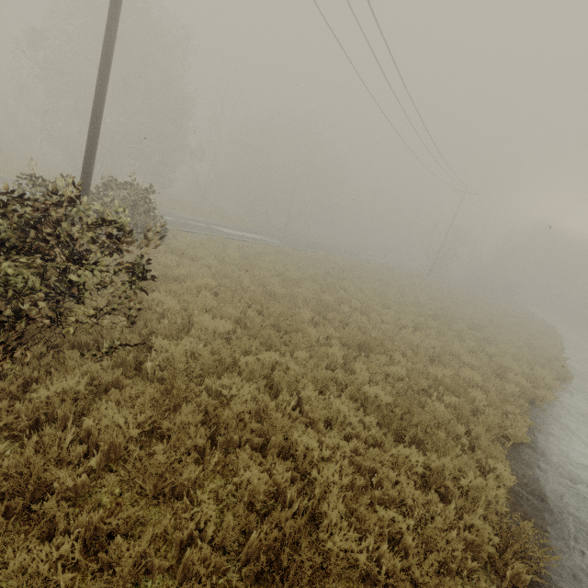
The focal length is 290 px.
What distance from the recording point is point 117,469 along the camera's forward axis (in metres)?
3.72

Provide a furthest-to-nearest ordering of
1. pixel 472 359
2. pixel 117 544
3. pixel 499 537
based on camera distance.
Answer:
pixel 472 359
pixel 499 537
pixel 117 544

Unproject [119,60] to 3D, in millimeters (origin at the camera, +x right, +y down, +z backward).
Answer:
(-14564, -19560, -24594)

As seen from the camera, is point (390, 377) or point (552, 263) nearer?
point (390, 377)

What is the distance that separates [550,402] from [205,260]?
1384cm

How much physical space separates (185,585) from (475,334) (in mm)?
16280

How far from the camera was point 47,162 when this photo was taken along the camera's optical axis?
2998 cm

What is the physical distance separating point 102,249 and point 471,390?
32.6 ft

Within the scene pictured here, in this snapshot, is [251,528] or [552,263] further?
[552,263]

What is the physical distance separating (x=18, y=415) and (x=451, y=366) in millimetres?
11108

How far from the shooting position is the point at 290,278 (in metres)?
14.5

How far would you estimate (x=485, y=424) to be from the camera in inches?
264

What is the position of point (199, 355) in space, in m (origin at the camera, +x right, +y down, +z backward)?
(-2.02, 1.31, -6.29)

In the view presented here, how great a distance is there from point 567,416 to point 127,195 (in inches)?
708

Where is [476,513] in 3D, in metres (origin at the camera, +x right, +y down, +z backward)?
(2.85, 3.43, -4.60)

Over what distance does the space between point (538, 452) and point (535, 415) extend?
2.53 m

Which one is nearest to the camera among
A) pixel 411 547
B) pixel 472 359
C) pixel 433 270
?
pixel 411 547

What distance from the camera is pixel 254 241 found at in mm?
23734

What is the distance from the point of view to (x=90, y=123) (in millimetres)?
7895

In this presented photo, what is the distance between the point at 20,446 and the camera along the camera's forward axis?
364 centimetres

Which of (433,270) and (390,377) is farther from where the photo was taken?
(433,270)
